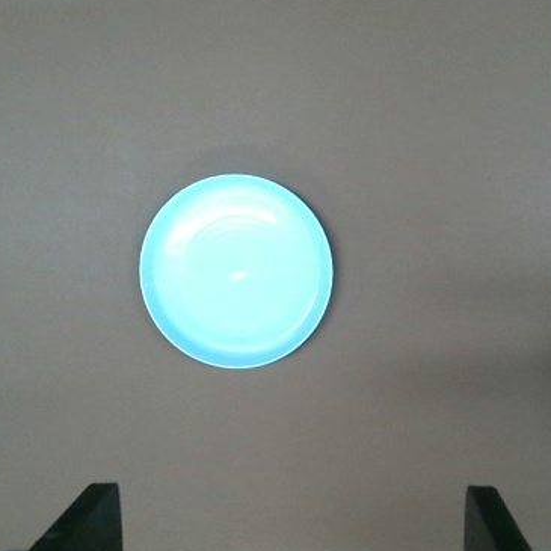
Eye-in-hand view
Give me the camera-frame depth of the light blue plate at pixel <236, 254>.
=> That's 22.3 inches.
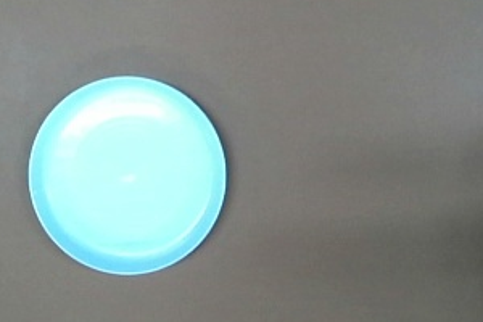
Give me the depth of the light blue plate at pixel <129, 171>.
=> That's 23.4 inches.
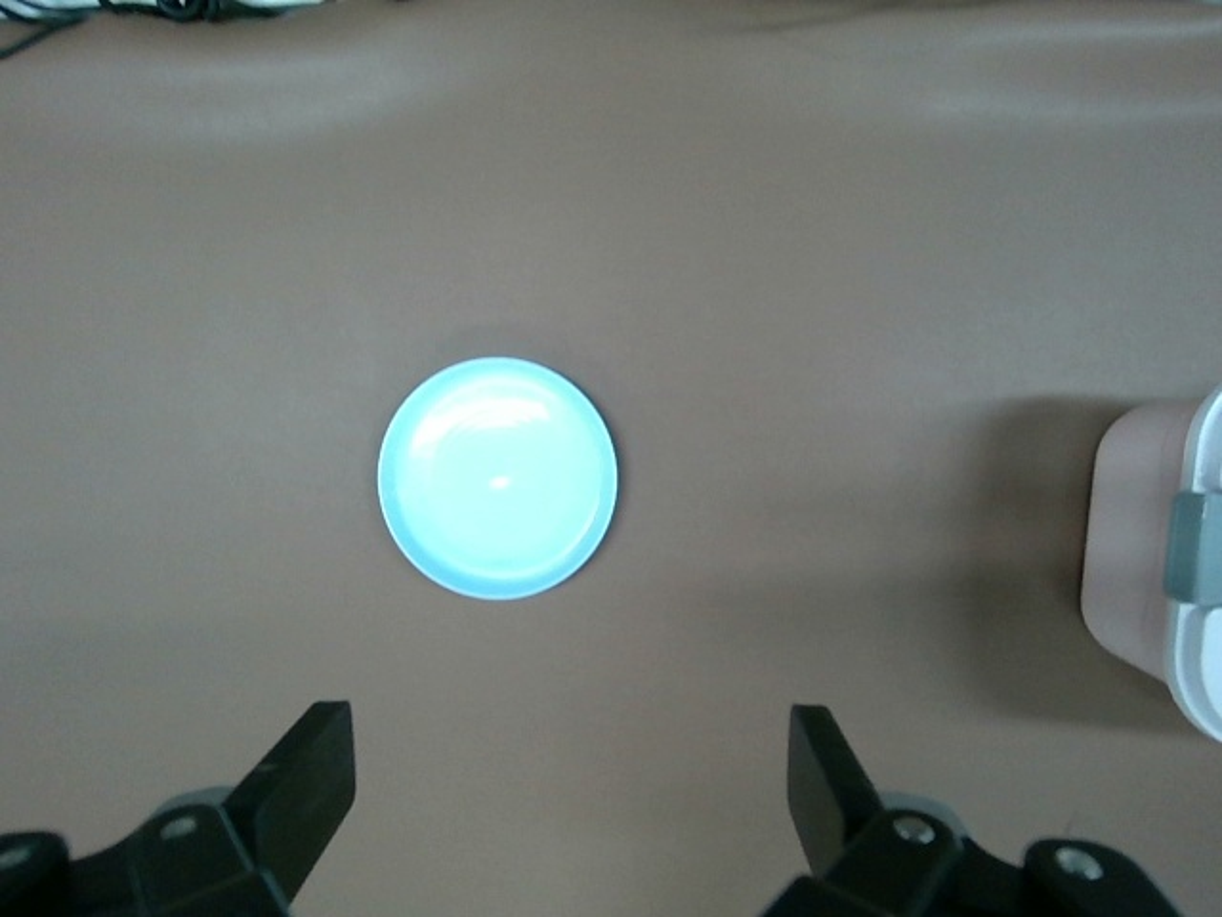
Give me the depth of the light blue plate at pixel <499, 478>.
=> That's 22.9 inches.
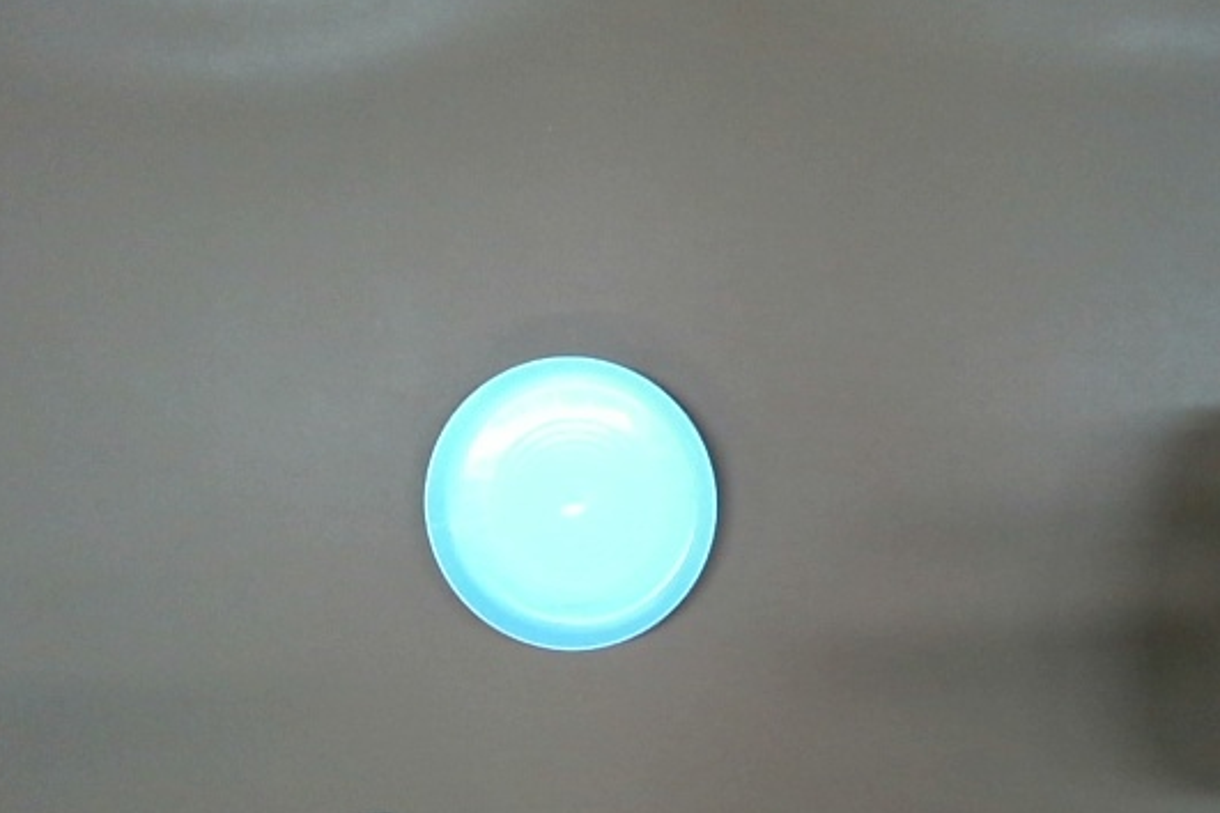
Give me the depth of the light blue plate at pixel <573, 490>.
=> That's 22.5 inches.
